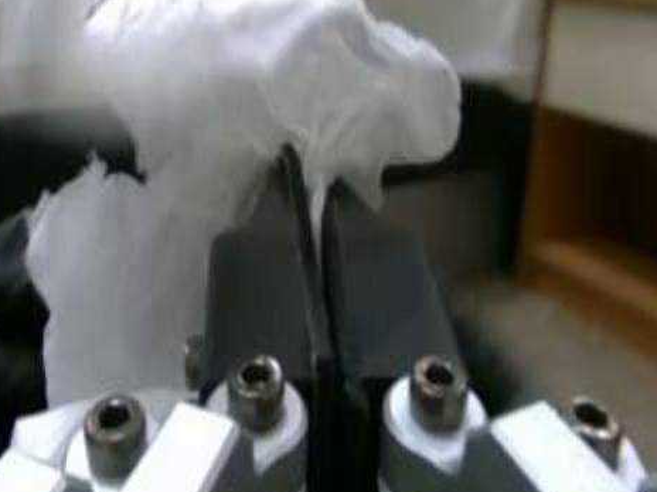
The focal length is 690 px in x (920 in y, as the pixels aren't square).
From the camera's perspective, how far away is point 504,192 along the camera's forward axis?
4.121 feet

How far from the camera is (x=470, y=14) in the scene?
3.457 ft

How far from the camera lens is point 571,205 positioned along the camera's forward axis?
1.283 m

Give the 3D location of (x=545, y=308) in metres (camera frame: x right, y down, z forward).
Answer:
(0.346, 0.076, 1.156)

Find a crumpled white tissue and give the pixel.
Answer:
[241, 74]

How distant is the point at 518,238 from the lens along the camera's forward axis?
129.6 cm

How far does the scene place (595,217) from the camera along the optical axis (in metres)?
1.316

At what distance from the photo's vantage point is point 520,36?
110.4cm

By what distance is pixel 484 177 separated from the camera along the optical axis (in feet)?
3.957

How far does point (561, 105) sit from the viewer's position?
3.946 feet

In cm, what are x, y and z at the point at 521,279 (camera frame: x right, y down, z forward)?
(33.5, 4.3, 125.8)
